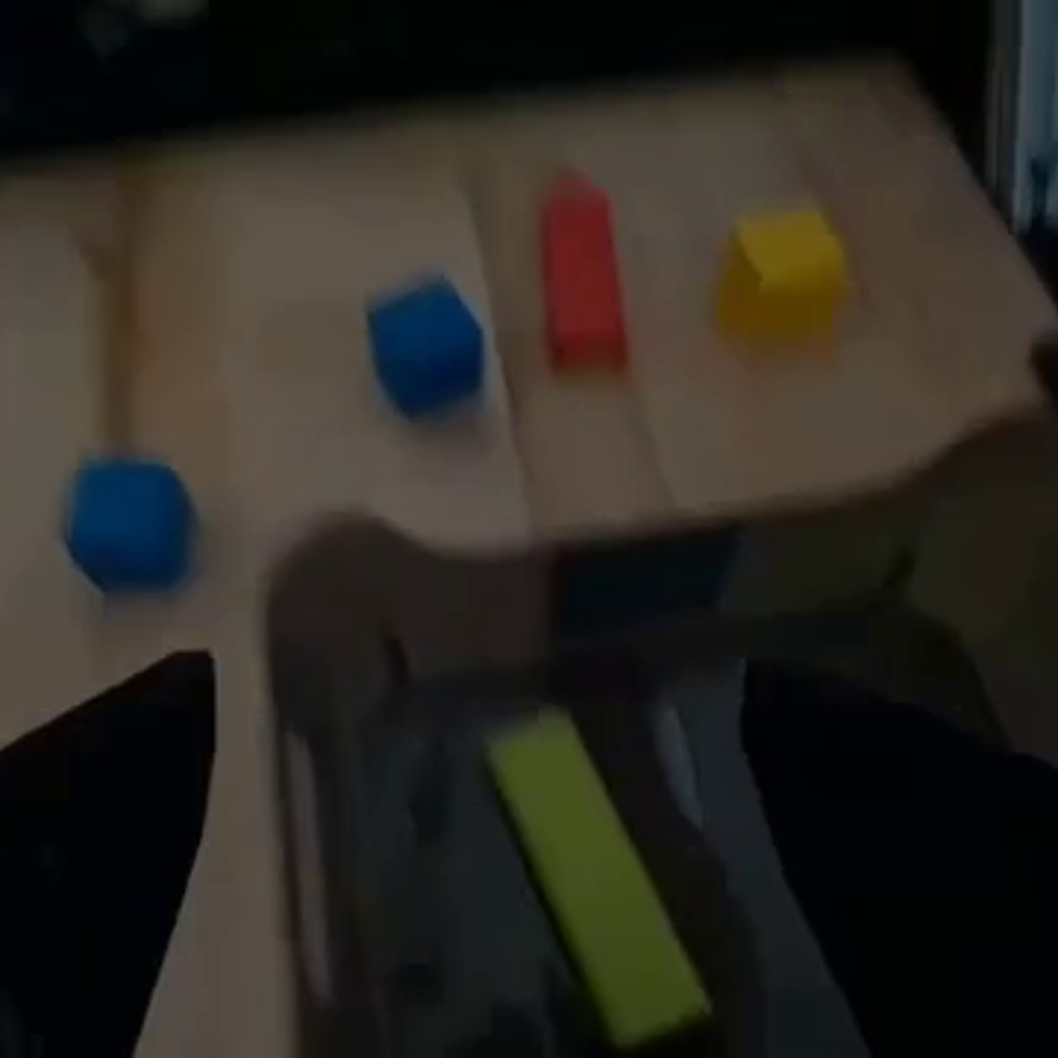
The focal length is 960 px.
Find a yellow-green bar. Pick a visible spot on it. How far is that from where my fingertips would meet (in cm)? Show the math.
Where the fingertips would meet: at (491, 704), depth ≈ 11.0 cm
Yellow-green bar: at (589, 886), depth ≈ 22.6 cm
Ahead = object depth - fingertip depth = 22.6 - 11.0 = 11.6 cm
Right of the fingertips ≈ 3.4 cm
Down from the fingertips ≈ 6.4 cm
Distance = √(ahead² + right² + down²) = √(11.6² + 3.4² + 6.4²) = 13.7 cm
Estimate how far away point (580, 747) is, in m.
0.244
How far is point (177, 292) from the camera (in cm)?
37.1
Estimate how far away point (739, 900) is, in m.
0.243
